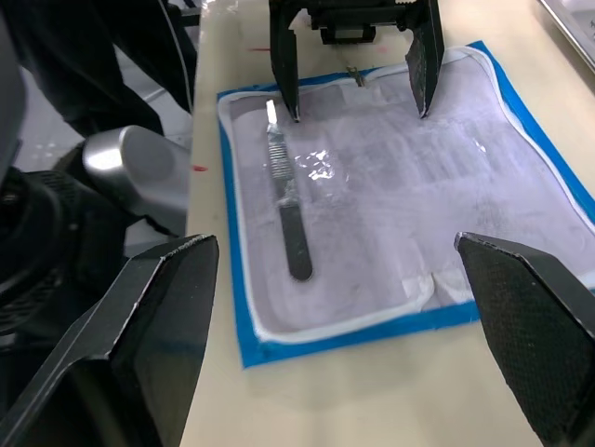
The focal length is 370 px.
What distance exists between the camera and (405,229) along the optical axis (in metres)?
0.18

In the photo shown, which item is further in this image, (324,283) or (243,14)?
(243,14)

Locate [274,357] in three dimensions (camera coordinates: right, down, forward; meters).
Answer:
(-0.010, 0.057, 0.150)

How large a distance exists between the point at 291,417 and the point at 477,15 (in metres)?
0.29

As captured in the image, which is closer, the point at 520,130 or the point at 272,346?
the point at 272,346

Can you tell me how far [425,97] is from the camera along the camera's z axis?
0.21 m

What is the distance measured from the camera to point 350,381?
14.6 cm

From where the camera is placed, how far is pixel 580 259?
0.540 feet

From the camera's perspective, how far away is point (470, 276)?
94mm

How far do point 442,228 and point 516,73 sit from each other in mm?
131

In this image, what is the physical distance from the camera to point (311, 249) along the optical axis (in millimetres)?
173

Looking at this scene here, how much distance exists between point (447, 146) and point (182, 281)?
17.4 centimetres

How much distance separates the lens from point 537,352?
2.64 inches

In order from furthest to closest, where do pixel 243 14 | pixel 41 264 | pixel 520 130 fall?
1. pixel 243 14
2. pixel 41 264
3. pixel 520 130

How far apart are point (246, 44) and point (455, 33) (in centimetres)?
14.7

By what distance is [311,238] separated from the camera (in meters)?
0.18

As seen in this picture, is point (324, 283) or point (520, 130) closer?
point (324, 283)

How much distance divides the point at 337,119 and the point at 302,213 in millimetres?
67

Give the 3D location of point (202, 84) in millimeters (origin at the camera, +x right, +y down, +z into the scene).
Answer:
(-64, -90, 243)

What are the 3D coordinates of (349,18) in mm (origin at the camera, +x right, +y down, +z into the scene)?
(31, -121, 219)

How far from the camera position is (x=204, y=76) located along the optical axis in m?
0.25

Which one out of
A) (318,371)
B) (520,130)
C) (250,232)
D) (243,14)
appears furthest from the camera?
(243,14)
